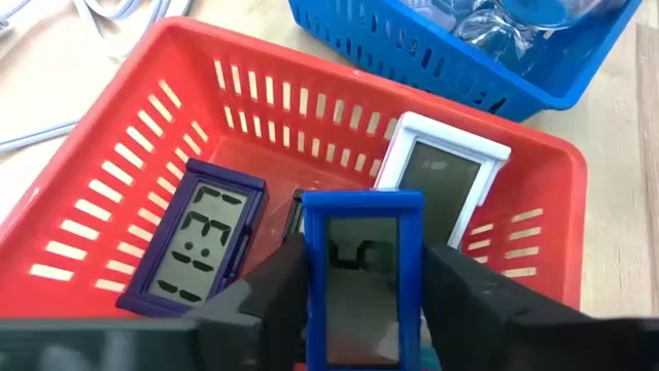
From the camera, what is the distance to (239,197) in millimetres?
135

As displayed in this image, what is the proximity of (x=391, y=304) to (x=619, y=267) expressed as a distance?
0.426 ft

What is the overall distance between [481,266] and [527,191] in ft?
0.171

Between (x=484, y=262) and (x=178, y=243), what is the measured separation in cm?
11.6

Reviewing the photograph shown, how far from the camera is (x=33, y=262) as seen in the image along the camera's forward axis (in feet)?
0.303

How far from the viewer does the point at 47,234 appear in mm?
95

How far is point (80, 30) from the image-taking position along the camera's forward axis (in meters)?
0.179

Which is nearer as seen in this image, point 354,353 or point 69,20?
point 354,353

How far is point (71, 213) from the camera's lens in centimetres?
10.1

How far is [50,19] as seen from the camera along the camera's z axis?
18.0cm

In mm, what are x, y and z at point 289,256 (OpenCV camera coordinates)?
(-11, 17, 86)

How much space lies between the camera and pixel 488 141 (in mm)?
107

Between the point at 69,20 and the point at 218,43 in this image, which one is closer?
the point at 218,43

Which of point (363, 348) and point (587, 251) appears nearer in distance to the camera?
point (363, 348)

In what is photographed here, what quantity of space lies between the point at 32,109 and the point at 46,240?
104 mm

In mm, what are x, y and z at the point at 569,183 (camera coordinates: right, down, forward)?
(73, -1, 102)

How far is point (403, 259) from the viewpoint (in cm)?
9.2
